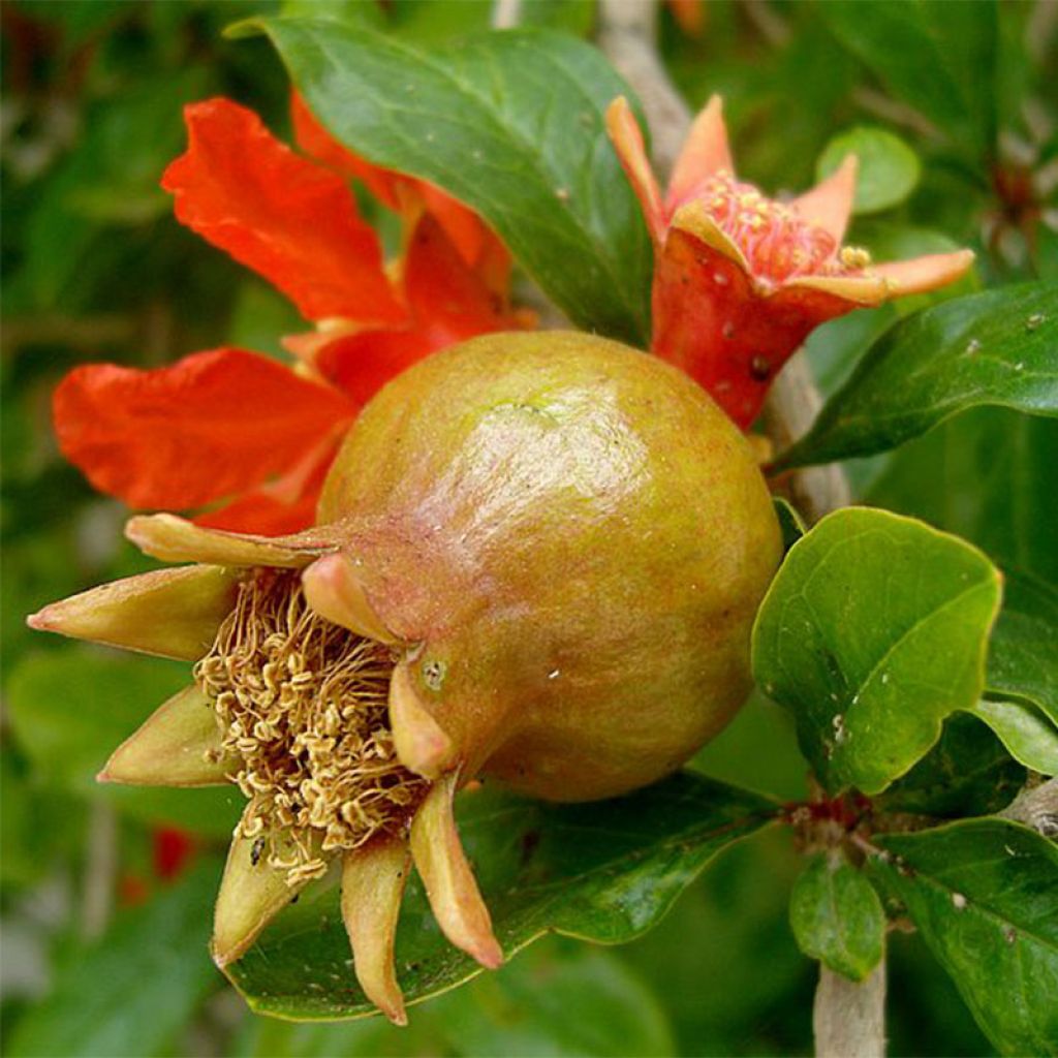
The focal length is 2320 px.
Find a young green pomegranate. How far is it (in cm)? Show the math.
Pixel: (454, 628)
Endpoints: (126, 782), (735, 433)
Apparent size = sqrt((735 - 126)^2 + (782 - 433)^2) = 702 px
Actual size ≈ 5.3 cm
Distance = focal length * actual size / apparent size = 2320 * 5.3 / 702 = 17.5 cm
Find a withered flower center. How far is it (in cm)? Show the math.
Pixel: (305, 727)
Endpoints: (258, 570), (341, 849)
Apparent size = sqrt((341 - 258)^2 + (849 - 570)^2) = 291 px
Actual size ≈ 2.2 cm
Distance = focal length * actual size / apparent size = 2320 * 2.2 / 291 = 17.5 cm
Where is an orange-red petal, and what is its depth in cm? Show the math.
Pixel: (191, 427)
Endpoints: (58, 435), (350, 413)
Apparent size = sqrt((350 - 58)^2 + (435 - 413)^2) = 293 px
Actual size ≈ 2.7 cm
Distance = focal length * actual size / apparent size = 2320 * 2.7 / 293 = 21.4 cm
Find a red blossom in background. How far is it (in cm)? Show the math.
Pixel: (329, 283)
Endpoints: (130, 503), (409, 178)
Apparent size = sqrt((409 - 130)^2 + (503 - 178)^2) = 428 px
Actual size ≈ 4.0 cm
Distance = focal length * actual size / apparent size = 2320 * 4.0 / 428 = 21.7 cm
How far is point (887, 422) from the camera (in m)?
0.198
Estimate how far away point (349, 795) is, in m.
0.172
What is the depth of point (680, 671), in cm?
17.6
